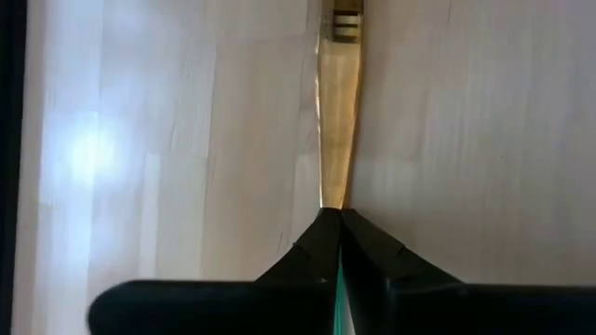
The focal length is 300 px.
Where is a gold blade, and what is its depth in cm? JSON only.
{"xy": [340, 38], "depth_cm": 11.7}
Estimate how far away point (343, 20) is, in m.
0.117
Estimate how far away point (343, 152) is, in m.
0.117
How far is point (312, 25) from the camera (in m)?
0.128
